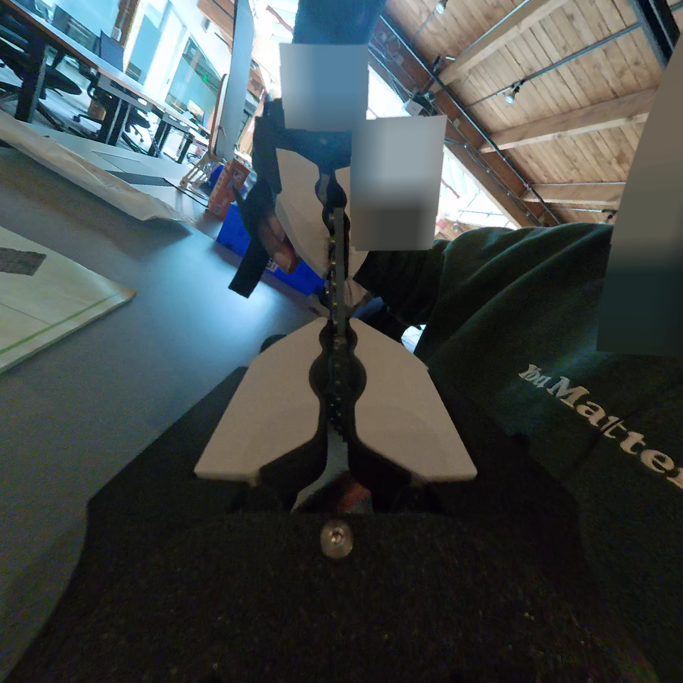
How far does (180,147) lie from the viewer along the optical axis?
14.316ft

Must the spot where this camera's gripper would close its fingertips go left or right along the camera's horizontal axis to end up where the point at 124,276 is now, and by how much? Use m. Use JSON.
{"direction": "left", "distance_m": 0.239}

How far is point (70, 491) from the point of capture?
14.5 cm

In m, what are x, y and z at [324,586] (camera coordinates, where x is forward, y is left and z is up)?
(0.044, 0.003, -0.037)

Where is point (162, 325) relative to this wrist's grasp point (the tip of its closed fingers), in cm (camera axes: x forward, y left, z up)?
(14.5, 17.9, 0.7)

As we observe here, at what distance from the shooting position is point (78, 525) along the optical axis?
137 millimetres

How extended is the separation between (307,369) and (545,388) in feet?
0.702

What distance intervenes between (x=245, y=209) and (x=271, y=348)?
138mm

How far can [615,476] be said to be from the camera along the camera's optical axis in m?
0.167

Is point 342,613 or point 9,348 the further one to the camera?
point 9,348

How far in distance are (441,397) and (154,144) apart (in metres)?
5.262

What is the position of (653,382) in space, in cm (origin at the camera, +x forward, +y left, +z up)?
(17.9, -19.5, -2.6)

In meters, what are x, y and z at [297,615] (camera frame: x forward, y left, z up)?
(0.041, 0.006, -0.039)

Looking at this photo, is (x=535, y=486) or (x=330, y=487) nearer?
(x=535, y=486)

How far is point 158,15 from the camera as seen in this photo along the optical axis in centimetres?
456.0

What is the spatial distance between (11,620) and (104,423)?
0.311 feet

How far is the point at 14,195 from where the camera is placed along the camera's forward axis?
1.027 feet

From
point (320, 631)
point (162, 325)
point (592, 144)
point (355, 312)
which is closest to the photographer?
point (320, 631)

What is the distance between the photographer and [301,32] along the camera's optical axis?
0.557 ft

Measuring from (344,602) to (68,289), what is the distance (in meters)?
0.326

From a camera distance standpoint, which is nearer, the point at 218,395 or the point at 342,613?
the point at 342,613

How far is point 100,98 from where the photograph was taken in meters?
3.072

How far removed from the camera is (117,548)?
0.051 metres

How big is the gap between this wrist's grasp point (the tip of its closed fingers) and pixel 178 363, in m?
0.190

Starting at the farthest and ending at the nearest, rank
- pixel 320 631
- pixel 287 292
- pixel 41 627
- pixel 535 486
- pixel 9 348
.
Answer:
pixel 287 292 > pixel 9 348 > pixel 41 627 > pixel 535 486 > pixel 320 631

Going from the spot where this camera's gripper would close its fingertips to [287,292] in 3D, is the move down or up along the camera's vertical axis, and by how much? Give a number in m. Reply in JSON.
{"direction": "up", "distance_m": 0.098}

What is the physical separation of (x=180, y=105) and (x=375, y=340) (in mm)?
6958
